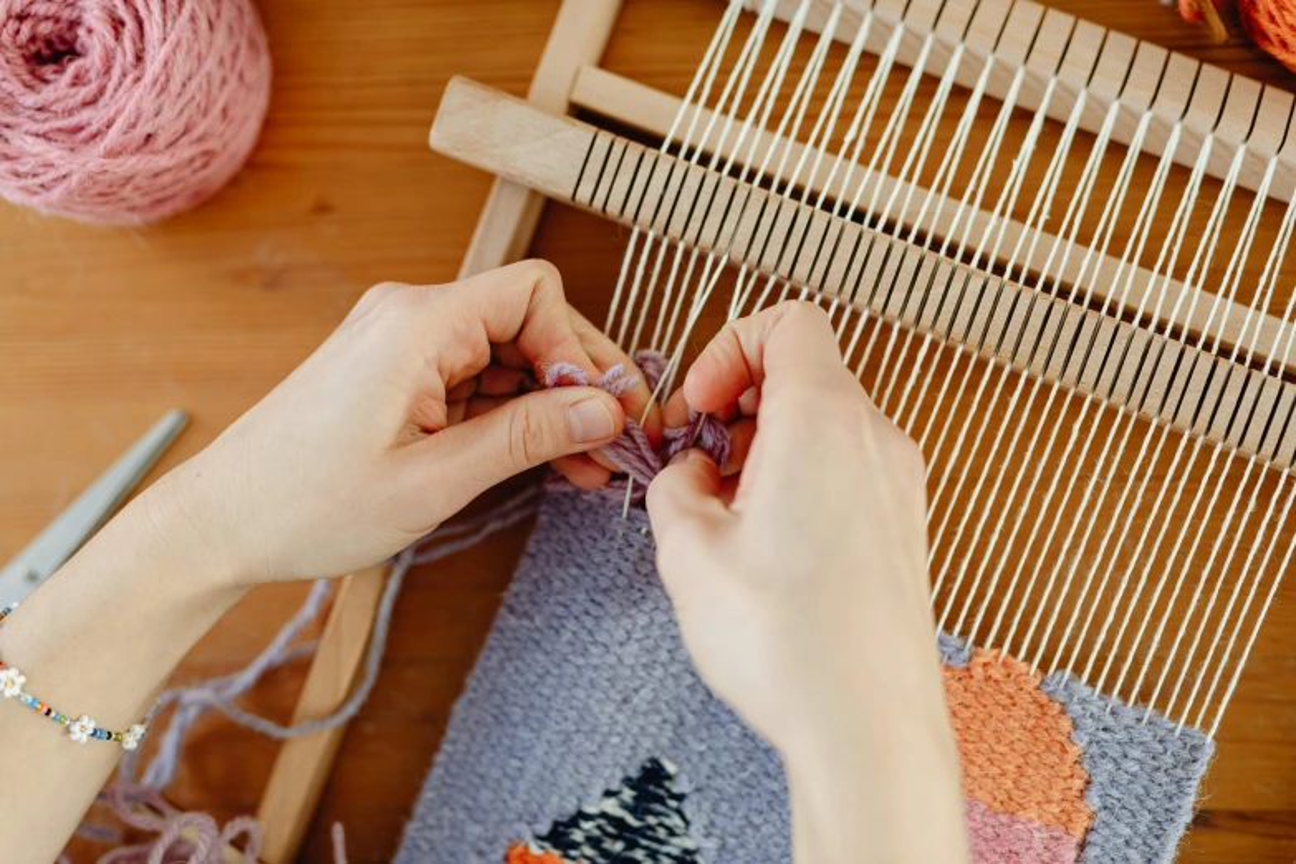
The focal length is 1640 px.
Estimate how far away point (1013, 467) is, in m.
0.577
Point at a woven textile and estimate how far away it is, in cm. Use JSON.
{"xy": [700, 775], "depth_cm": 57.0}
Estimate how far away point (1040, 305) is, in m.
0.534
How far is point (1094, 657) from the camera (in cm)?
56.6
